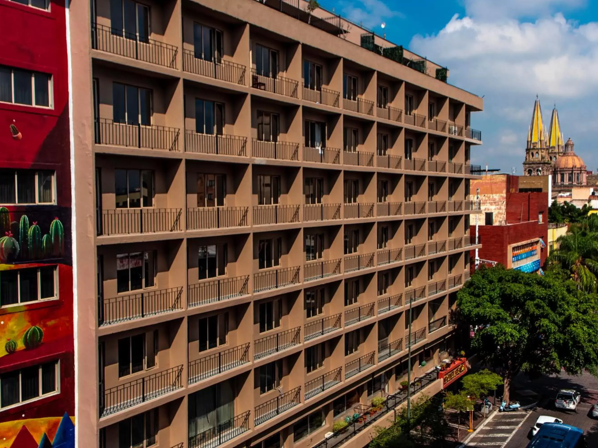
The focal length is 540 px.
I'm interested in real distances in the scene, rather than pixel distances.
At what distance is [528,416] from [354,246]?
18.3 m

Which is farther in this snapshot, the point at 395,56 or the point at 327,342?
the point at 395,56

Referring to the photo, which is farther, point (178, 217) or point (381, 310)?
point (381, 310)

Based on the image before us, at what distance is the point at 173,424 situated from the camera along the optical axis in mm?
19348

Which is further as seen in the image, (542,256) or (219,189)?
(542,256)

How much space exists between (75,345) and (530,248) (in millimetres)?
54559

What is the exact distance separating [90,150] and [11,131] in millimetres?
2075

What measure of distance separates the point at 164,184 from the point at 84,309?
5110 millimetres

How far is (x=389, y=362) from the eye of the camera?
31.5 metres

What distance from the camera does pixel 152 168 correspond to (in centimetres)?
1889

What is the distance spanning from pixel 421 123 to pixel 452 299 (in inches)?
548

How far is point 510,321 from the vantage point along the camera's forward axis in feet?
118

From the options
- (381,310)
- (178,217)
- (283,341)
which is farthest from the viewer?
(381,310)

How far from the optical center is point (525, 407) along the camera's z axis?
3814 centimetres

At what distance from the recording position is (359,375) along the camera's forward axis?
2863 cm

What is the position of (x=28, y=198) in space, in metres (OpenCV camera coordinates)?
(-7.58, -0.71, 15.48)

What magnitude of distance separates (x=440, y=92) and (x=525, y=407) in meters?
22.8

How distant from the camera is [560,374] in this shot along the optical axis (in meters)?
45.7

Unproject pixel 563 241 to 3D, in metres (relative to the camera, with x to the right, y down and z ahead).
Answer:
(29.33, 1.99, 59.63)

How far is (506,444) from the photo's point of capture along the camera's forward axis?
105 ft

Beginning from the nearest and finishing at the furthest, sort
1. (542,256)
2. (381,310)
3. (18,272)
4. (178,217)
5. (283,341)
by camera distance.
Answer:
(18,272), (178,217), (283,341), (381,310), (542,256)

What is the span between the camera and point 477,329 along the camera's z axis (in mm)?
38606

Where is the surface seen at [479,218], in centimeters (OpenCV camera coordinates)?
(2101, -68, 6286)
